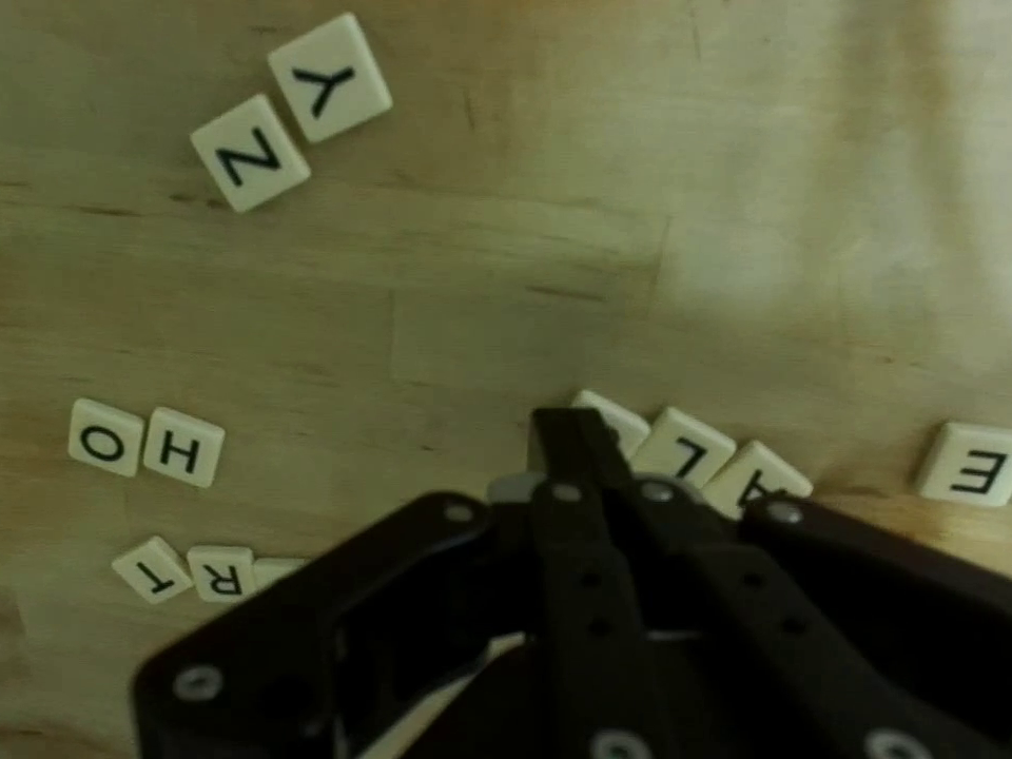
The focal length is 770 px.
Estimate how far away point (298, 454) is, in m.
0.200
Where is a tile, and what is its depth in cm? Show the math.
Pixel: (325, 66)
Endpoints: (287, 101), (374, 58)
Size in the image = √((374 - 287)² + (101 - 58)²) = 97 px
Actual size ≈ 1.9 cm
Depth = focal length · actual size / size in the image = 770 · 1.9 / 97 = 15.1 cm
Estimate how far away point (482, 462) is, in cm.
19.3
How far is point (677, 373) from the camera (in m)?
0.174
